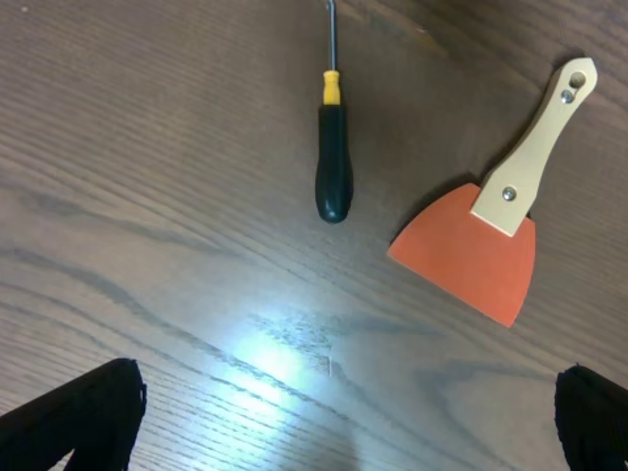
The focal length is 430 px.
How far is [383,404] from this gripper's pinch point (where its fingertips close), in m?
0.22

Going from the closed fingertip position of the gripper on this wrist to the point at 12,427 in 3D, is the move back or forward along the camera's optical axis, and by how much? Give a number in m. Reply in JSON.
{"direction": "back", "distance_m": 0.028}

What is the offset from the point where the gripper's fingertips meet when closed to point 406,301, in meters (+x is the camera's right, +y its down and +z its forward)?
(0.057, 0.012, 0.197)

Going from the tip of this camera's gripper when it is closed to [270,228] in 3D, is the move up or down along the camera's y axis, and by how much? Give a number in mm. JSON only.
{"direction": "up", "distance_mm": 39}

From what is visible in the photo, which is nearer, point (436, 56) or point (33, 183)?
point (436, 56)

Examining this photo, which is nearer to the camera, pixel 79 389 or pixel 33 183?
pixel 79 389

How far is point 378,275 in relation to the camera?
0.959 ft

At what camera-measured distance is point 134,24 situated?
0.976 feet

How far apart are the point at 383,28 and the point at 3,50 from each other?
0.26 meters

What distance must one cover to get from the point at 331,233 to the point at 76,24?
22.3 centimetres

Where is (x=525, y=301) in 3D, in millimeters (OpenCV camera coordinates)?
(149, 47, 286)

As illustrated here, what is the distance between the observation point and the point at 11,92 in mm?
305

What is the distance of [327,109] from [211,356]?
0.19 metres

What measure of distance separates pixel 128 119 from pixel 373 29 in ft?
0.58

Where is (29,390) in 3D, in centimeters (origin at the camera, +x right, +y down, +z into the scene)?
(-19.7, 10.8, 31.1)

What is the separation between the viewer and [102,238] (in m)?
0.30

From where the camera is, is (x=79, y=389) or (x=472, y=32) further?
(x=472, y=32)

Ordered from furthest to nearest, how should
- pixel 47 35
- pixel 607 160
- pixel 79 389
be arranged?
pixel 47 35
pixel 607 160
pixel 79 389

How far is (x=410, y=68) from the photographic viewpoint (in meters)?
0.29

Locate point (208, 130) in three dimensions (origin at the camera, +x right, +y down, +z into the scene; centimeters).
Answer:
(-7.1, -7.2, 29.6)

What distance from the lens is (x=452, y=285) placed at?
277 millimetres

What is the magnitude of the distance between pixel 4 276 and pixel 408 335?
0.28m

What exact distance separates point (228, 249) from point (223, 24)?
15.3 cm

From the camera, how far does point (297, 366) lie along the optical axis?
11.76 inches

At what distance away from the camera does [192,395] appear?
304 mm

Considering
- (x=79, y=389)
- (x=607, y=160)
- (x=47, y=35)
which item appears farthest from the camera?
(x=47, y=35)

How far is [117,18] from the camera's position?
298mm
